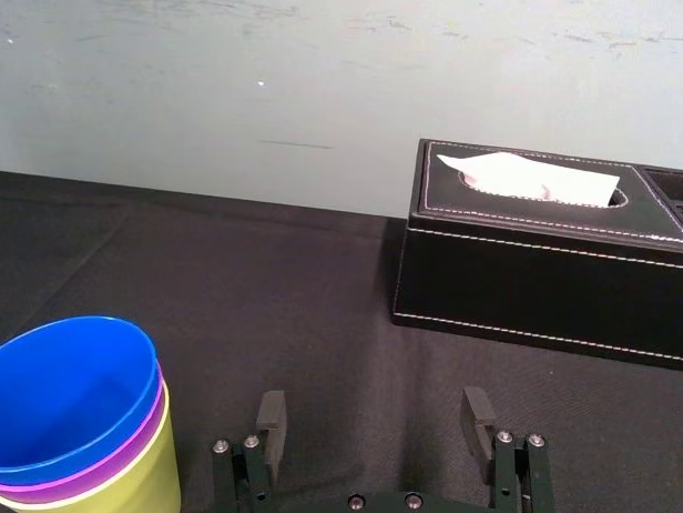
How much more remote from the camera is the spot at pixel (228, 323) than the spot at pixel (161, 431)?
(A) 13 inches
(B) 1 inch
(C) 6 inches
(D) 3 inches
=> (C)
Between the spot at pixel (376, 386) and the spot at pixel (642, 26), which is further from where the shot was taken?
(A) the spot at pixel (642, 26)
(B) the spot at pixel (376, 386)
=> (A)
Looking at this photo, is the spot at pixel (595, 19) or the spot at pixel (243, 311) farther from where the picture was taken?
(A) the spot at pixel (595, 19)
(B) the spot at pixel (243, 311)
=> (A)
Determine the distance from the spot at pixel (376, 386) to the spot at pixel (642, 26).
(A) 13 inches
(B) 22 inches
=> (B)
